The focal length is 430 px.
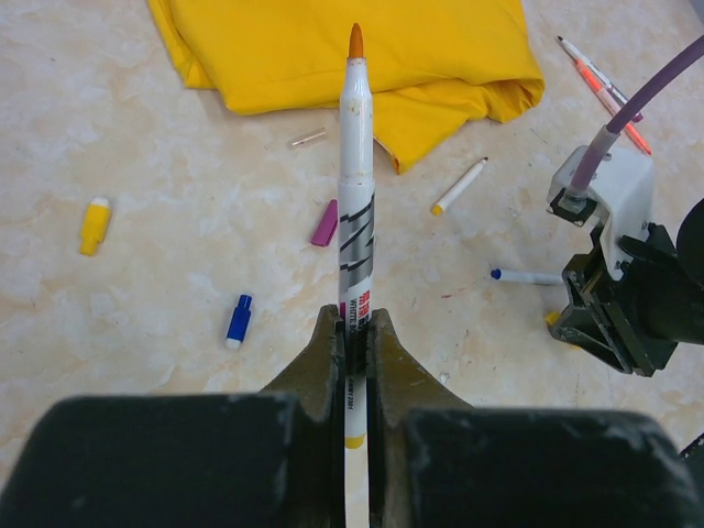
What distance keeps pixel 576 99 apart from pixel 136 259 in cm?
47.4

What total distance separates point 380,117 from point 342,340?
29.0cm

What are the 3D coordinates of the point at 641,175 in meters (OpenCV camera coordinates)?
(0.169, -0.053, 0.252)

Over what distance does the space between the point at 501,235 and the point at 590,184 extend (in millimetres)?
154

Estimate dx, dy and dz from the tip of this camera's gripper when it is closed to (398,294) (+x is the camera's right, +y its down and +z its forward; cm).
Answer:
(3.3, 0.5, 20.6)

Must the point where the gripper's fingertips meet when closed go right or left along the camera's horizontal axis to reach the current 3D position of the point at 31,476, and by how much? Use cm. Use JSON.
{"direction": "left", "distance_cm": 2.5}

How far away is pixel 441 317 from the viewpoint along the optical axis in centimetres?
36.1

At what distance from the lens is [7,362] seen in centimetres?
26.8

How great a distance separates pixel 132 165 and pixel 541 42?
451mm

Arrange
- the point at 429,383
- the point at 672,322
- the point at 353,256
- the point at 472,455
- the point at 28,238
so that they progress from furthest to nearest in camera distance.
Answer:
the point at 28,238, the point at 672,322, the point at 353,256, the point at 429,383, the point at 472,455

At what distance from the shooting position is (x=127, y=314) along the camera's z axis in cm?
29.5

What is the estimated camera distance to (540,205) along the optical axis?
42.3 cm

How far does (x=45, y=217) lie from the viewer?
296 mm

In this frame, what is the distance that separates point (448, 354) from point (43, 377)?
0.288 metres

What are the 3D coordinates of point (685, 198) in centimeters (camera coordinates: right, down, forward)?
(37.5, -7.6, 48.5)

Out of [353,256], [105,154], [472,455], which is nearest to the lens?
[472,455]

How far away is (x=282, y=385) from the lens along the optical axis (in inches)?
3.27

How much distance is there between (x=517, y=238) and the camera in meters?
0.404

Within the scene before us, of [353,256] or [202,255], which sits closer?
[353,256]

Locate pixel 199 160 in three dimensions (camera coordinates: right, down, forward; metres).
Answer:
(-0.124, -0.082, 0.337)

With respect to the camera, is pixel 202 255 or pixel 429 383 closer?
pixel 429 383

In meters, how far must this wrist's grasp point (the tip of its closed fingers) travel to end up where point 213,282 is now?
0.199

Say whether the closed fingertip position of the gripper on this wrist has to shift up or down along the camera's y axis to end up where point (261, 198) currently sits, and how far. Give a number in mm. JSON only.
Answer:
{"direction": "up", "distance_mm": 72}

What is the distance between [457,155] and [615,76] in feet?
0.861

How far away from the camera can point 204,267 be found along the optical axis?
0.317 meters

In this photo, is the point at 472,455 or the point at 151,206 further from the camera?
the point at 151,206

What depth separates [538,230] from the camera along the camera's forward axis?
1.357 ft
